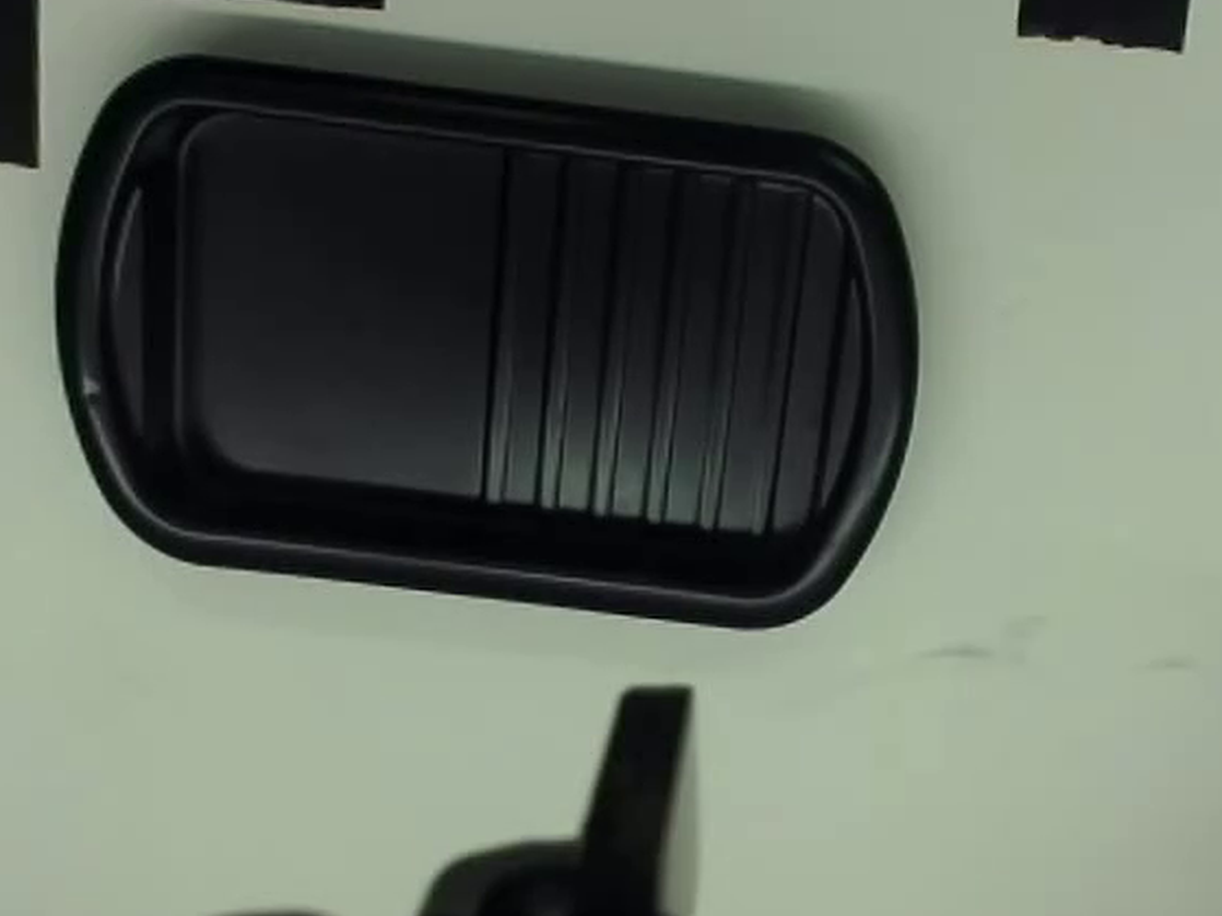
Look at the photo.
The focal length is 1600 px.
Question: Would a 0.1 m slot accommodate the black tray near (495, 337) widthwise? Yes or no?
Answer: no

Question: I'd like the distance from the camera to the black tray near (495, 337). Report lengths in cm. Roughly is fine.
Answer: around 50 cm

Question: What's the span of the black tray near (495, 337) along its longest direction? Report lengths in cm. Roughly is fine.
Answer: around 26 cm

